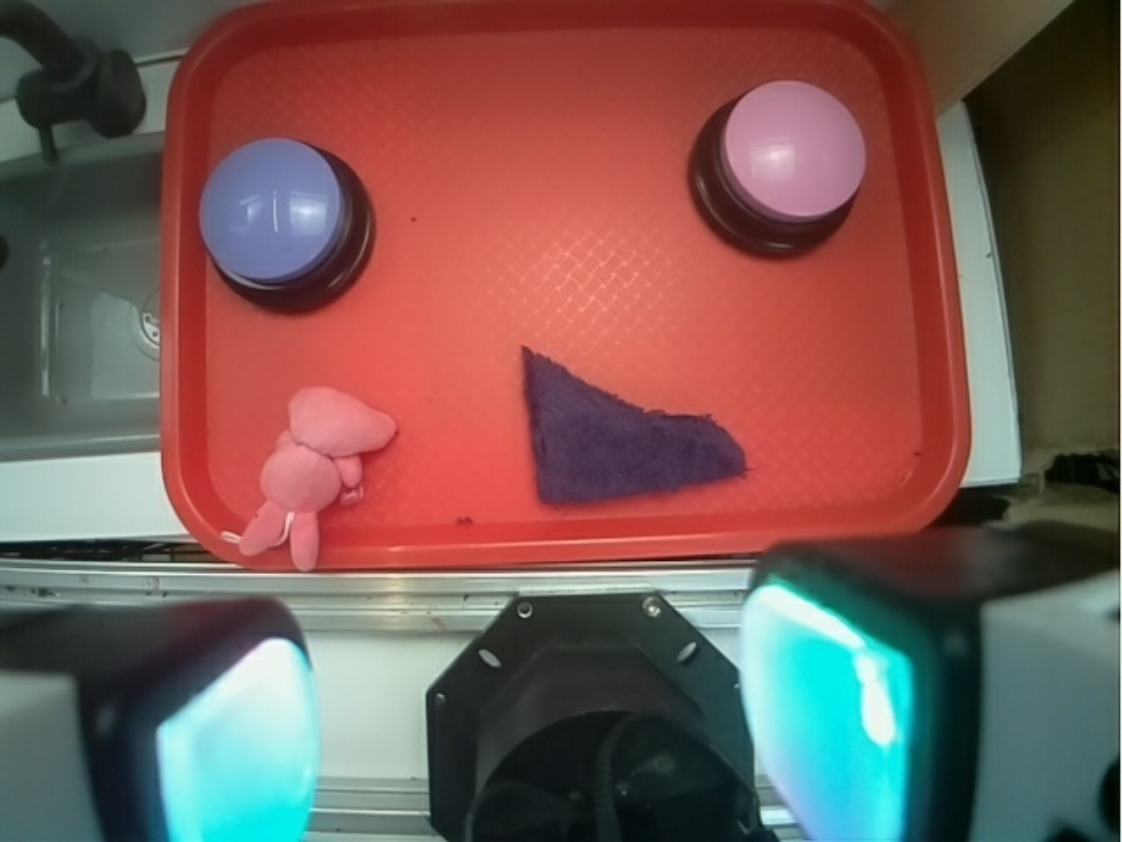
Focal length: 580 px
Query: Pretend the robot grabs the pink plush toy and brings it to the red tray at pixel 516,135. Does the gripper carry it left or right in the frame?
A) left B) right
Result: B
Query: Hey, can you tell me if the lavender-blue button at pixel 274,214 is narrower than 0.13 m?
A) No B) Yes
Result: B
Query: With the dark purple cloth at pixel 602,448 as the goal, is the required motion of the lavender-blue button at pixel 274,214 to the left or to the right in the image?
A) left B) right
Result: B
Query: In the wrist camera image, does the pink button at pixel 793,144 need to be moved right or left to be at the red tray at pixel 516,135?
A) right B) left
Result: B
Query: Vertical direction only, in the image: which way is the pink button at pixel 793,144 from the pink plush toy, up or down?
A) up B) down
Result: A
